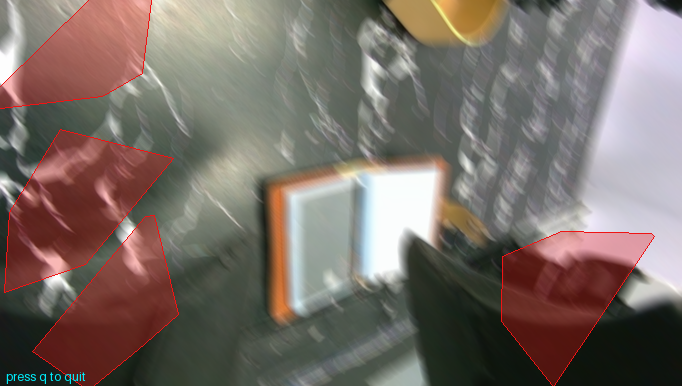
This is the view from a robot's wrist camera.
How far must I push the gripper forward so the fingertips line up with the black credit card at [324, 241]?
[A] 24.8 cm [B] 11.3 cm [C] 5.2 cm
[C] 5.2 cm
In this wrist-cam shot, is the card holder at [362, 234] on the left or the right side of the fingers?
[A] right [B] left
[A] right
